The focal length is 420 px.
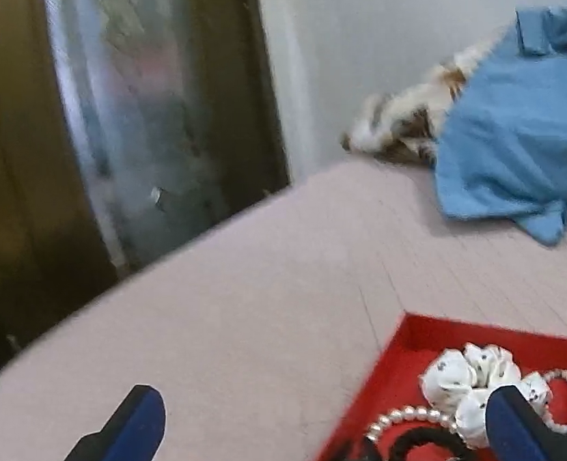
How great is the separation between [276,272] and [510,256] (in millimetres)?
274

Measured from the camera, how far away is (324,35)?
107.1 cm

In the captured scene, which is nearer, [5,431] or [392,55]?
[5,431]

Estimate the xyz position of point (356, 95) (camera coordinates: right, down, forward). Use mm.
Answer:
(190, -367, 1085)

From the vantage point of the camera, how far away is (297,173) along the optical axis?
4.075 feet

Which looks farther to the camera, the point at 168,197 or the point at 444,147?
the point at 168,197

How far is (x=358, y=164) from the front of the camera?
2.623 ft

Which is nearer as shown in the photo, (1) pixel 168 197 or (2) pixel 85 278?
(2) pixel 85 278

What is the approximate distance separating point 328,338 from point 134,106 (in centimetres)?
74.5

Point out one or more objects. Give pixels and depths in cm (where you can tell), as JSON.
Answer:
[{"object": "pearl bracelet", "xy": [409, 414]}, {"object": "white spotted scrunchie", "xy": [474, 382], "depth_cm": 23.9}]

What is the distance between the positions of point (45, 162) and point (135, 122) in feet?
0.76

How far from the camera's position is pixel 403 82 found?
976 millimetres

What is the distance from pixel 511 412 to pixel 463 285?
33.3 centimetres

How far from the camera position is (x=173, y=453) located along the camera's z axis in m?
0.26

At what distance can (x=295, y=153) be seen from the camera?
1228 mm

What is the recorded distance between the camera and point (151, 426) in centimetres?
9.7

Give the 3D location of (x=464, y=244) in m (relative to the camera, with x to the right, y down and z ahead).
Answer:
(0.217, 0.014, 0.472)

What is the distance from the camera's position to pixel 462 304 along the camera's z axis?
0.36 meters
